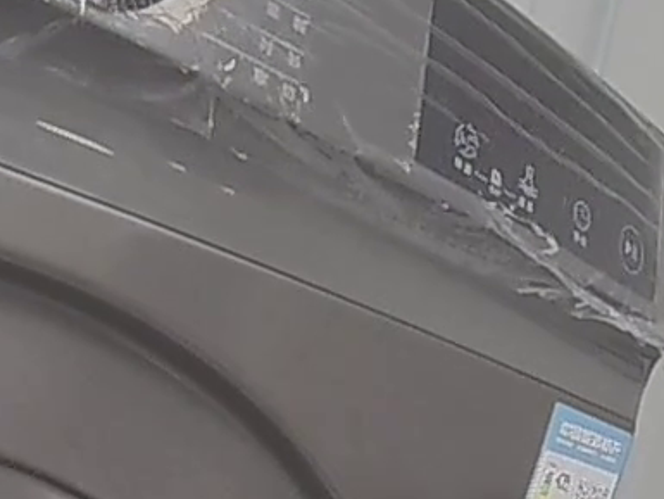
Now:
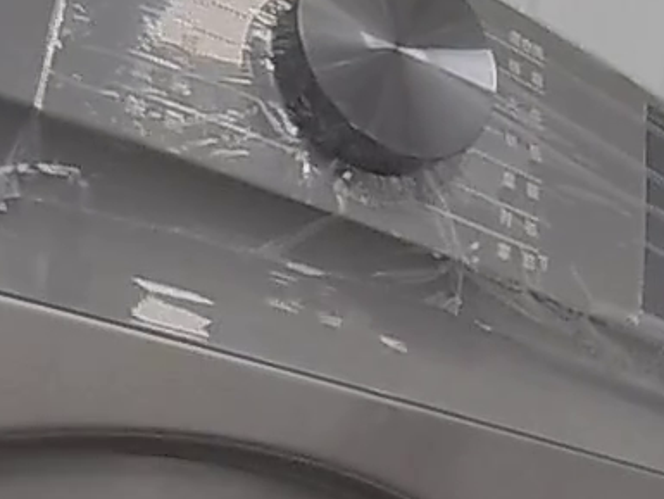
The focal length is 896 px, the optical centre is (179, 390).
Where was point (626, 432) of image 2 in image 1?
[399, 287]
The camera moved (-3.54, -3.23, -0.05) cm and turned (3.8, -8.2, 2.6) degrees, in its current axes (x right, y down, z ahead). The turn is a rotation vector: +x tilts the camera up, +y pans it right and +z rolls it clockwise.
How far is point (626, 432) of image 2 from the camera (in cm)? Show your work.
Same point in image 1: (399, 287)
Lens distortion: too large to triangulate
Depth by eye ≈ 27.0 cm
